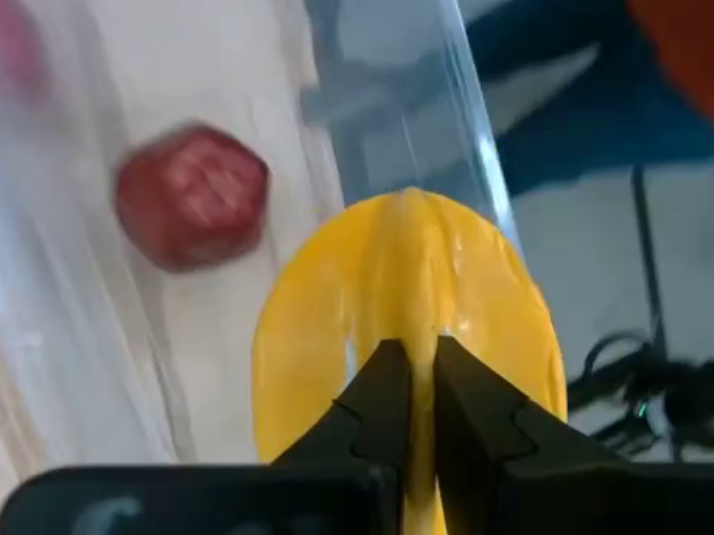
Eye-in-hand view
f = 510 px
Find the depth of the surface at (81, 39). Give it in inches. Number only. 11.6
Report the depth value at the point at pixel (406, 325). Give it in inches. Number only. 4.1
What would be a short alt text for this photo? Gripper holding a rounded yellow object
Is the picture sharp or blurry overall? Somewhat blurry
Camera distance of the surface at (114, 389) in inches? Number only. 11.6
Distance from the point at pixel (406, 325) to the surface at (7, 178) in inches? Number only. 10.6
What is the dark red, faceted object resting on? A whitish surface
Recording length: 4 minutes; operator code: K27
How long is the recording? The recording is 4 minutes long.
